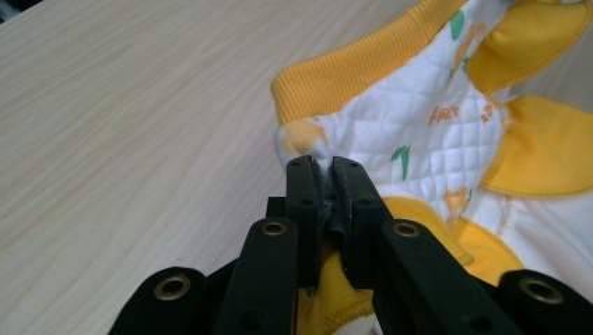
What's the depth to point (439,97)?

4.8 in

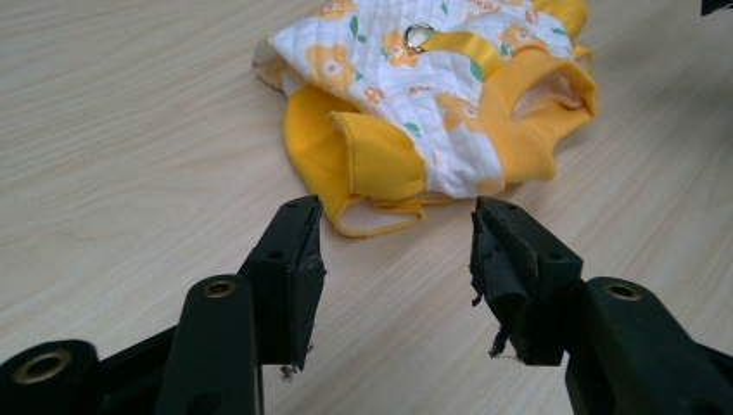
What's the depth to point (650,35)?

12.9 in

